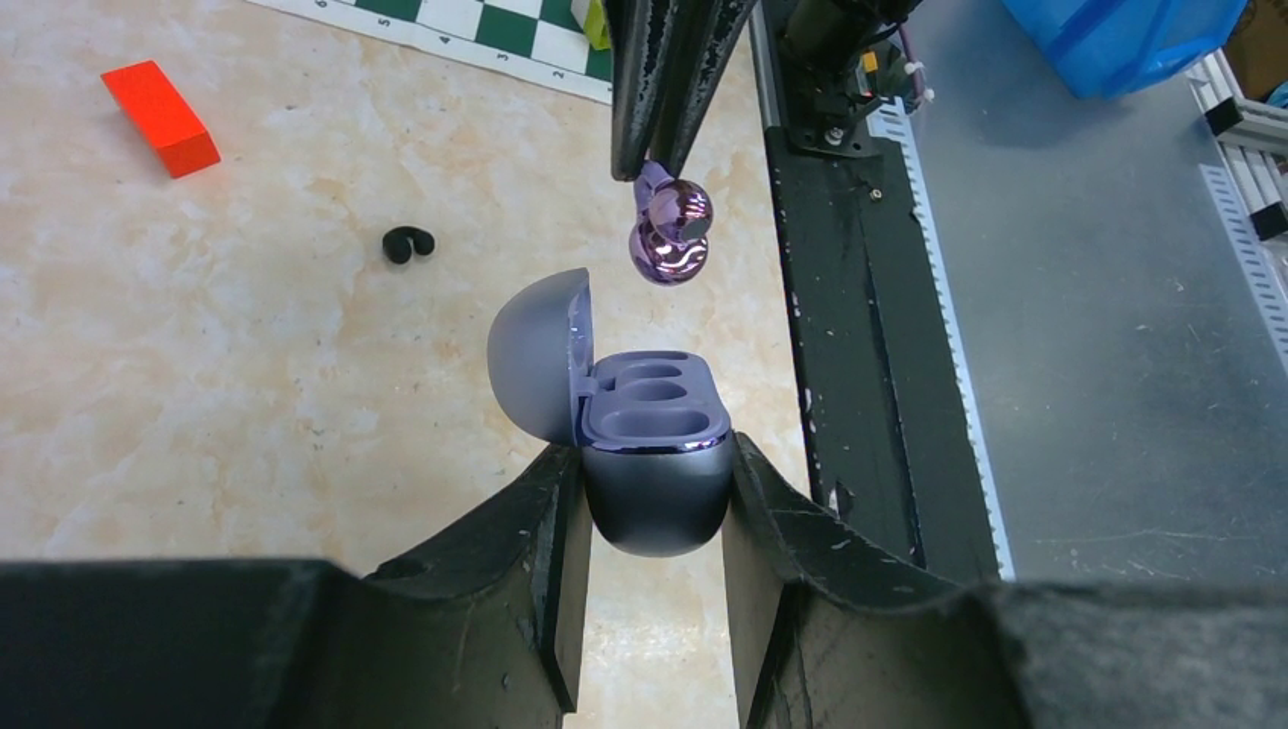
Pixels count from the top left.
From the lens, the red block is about 32.0 cm away.
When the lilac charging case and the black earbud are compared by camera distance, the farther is the black earbud.
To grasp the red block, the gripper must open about 2.6 cm.
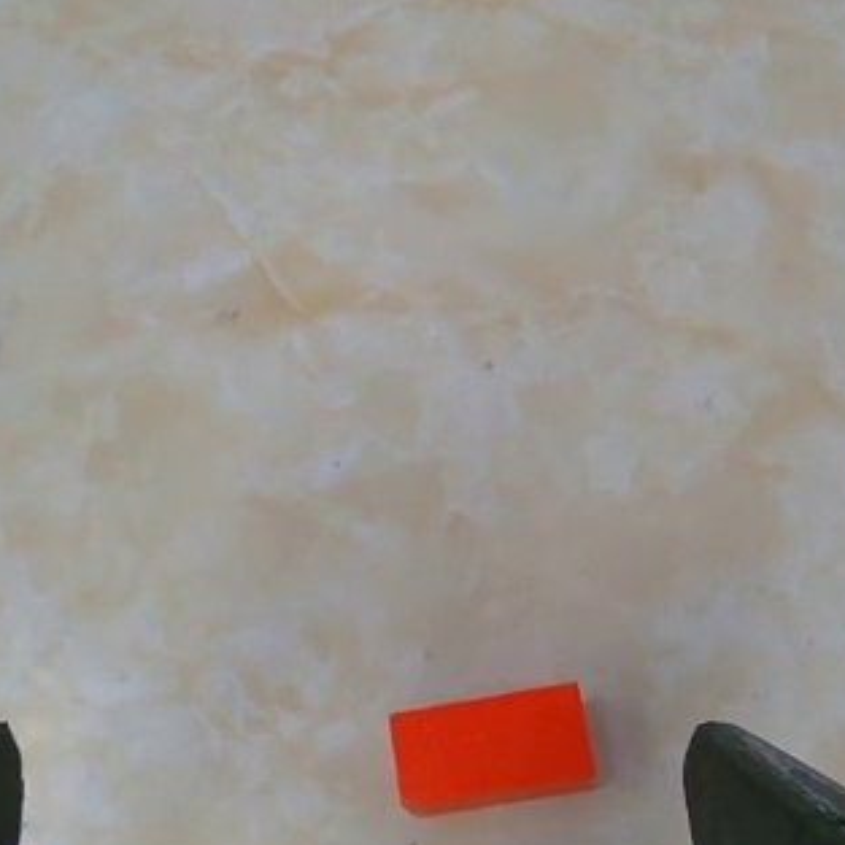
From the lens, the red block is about 29.8 cm away.
